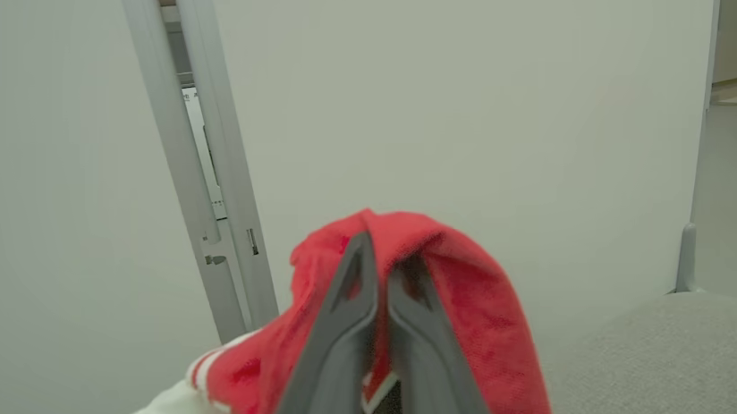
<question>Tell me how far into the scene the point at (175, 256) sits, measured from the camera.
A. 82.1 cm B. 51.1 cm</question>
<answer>B</answer>
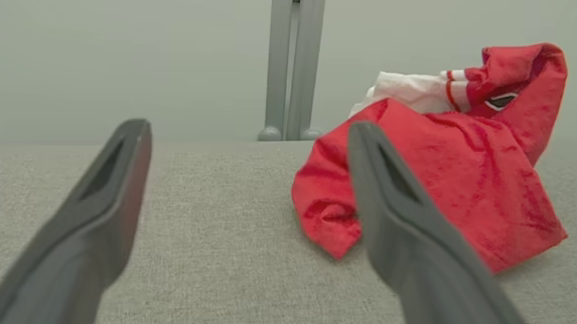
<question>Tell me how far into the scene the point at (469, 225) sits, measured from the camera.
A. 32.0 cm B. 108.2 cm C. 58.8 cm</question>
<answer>A</answer>
